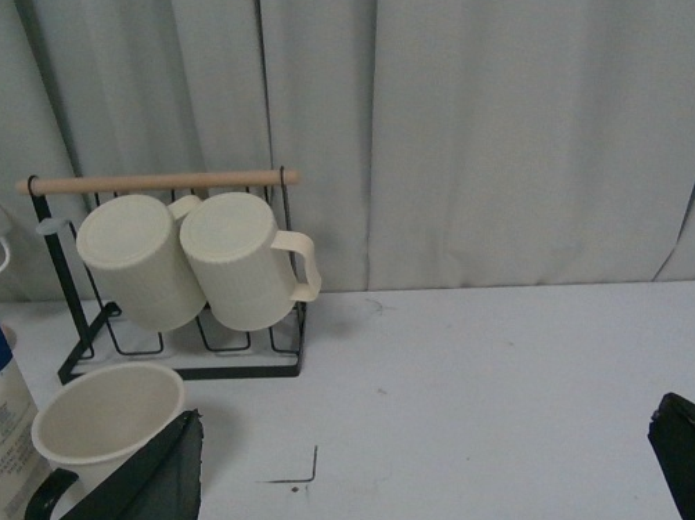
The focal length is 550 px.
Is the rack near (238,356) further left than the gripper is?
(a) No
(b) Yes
b
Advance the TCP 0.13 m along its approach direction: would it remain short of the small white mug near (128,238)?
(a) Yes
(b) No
a
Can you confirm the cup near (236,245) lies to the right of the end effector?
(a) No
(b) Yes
a
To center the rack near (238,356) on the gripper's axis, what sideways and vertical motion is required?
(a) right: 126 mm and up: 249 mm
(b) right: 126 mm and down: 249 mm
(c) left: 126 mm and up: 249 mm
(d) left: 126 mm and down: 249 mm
d
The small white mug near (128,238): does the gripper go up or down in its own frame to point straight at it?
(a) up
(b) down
b
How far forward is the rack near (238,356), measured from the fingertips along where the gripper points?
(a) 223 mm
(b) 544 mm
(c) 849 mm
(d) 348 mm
d
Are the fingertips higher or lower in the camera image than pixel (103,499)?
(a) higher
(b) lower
a
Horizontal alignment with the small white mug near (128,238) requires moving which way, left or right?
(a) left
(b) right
a
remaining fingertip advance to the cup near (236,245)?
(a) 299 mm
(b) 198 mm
a
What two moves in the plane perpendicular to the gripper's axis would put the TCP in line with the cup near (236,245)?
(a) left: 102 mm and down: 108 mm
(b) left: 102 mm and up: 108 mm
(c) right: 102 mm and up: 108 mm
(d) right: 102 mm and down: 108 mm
a
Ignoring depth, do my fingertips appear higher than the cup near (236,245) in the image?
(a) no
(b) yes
a
